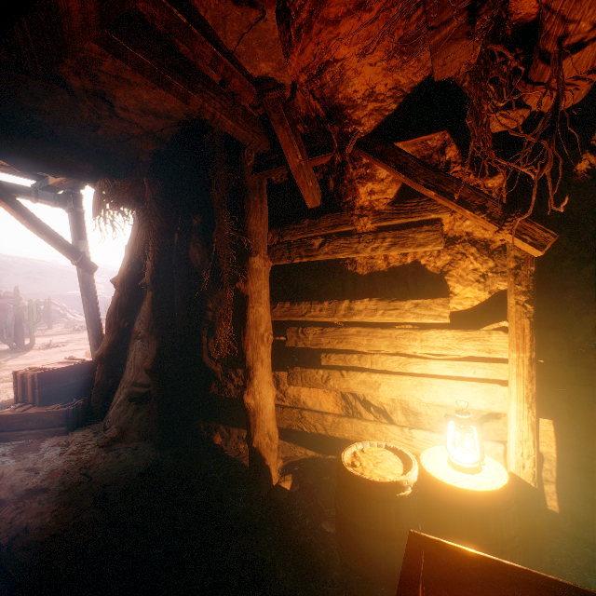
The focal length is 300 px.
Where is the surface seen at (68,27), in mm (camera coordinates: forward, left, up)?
(1731, 1334, 1572)

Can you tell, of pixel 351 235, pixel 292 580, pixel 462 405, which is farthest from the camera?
pixel 351 235

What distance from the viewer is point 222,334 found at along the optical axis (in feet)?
11.0

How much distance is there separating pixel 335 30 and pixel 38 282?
91359mm

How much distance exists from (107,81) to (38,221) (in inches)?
153

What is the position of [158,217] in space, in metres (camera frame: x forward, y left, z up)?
(3.96, 1.85, 1.07)

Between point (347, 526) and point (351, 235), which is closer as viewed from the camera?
point (347, 526)

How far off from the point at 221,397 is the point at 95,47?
14.0 ft

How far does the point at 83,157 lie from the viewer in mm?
3842

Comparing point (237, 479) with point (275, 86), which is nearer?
point (275, 86)

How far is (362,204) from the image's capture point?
10.2 ft

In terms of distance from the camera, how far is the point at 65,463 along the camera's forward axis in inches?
168

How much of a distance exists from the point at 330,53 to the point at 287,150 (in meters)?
0.93

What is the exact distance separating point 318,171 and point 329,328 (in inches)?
71.1

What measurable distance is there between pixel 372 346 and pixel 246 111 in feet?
9.09

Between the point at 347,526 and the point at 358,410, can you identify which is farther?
the point at 358,410

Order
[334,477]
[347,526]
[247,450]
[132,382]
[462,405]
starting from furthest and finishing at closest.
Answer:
[132,382] → [247,450] → [334,477] → [462,405] → [347,526]

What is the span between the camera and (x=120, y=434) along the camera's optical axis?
478cm

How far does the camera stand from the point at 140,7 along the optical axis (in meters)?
2.05

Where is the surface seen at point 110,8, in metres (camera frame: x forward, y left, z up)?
(1.63, 1.03, 1.58)

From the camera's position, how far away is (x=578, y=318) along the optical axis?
2482 millimetres

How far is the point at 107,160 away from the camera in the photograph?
158 inches

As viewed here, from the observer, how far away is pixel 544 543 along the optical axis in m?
2.30
